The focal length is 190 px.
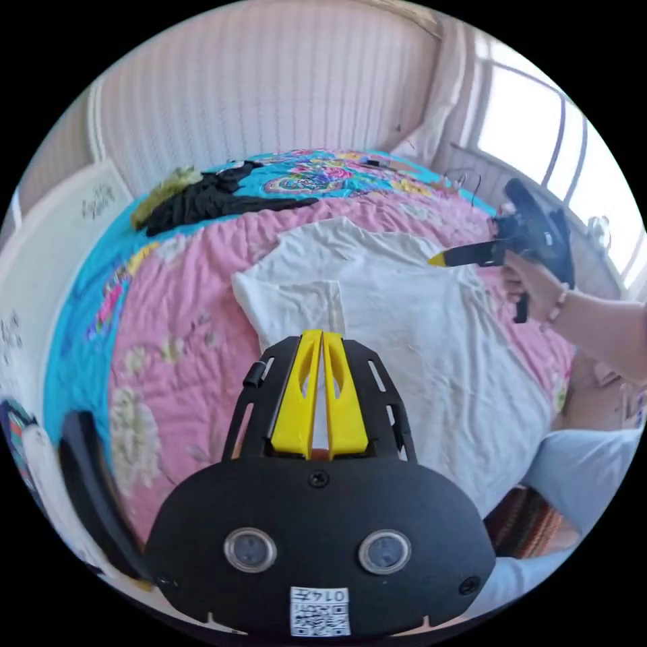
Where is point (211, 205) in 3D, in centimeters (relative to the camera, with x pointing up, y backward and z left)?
(44.9, -52.6, 41.5)

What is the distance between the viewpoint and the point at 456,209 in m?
0.670

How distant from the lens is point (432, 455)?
20.1 cm

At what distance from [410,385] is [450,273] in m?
0.330

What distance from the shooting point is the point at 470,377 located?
0.848ft

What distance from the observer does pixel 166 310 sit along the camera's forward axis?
0.302m

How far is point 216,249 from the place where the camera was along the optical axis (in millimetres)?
386

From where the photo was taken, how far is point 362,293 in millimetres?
345

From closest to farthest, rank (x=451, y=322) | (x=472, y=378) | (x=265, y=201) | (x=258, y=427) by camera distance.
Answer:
(x=258, y=427) < (x=472, y=378) < (x=451, y=322) < (x=265, y=201)

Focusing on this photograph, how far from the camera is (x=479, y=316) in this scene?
0.334m

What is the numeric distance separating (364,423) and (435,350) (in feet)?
0.901

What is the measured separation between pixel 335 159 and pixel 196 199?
0.941 meters

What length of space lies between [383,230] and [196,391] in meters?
0.548

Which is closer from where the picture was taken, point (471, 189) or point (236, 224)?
point (236, 224)

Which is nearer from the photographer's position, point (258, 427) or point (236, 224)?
point (258, 427)

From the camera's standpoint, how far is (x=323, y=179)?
69.8 centimetres

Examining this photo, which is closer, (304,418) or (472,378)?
(304,418)

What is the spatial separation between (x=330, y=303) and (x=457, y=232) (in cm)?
55.7

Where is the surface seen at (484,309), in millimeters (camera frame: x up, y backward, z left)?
(47, -346, -367)

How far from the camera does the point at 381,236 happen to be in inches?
17.44

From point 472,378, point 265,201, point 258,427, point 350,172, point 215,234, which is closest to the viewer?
point 258,427

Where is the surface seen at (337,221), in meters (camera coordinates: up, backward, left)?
(0.262, -0.418, -0.028)

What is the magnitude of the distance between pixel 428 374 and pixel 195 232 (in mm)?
687
